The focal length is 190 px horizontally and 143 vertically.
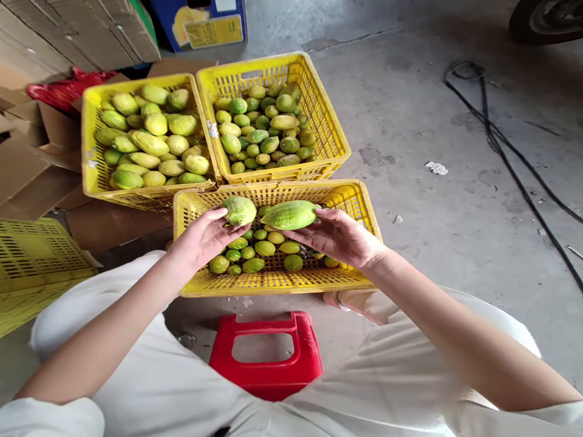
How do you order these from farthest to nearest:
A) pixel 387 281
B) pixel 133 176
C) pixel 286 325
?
pixel 286 325 → pixel 133 176 → pixel 387 281

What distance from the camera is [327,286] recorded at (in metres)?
0.451

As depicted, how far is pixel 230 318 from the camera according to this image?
613 millimetres

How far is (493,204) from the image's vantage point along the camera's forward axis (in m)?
0.874

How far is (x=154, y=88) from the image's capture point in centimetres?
50.8

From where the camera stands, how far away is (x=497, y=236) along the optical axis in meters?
0.849

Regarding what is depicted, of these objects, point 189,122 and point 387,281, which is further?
point 189,122

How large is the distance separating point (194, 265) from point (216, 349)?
447mm

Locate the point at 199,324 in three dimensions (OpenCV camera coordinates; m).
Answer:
(-0.330, 0.501, 0.625)

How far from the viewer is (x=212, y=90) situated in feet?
1.956

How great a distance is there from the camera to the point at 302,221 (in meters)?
0.252

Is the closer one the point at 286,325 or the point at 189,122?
the point at 189,122

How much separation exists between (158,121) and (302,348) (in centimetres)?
88.8

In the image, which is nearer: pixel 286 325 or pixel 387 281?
pixel 387 281

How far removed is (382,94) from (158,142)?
38.02 inches

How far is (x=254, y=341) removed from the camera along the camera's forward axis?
0.630 m

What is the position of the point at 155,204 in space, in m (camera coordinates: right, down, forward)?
(-0.483, -0.066, 0.596)

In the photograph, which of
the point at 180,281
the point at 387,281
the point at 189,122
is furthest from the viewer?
the point at 189,122

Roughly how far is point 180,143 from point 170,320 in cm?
80.1

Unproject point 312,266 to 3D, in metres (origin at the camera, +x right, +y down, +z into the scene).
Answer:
(0.069, 0.223, 0.691)

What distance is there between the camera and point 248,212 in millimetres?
250

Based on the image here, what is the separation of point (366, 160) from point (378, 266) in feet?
2.318

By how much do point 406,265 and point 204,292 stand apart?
0.397 metres
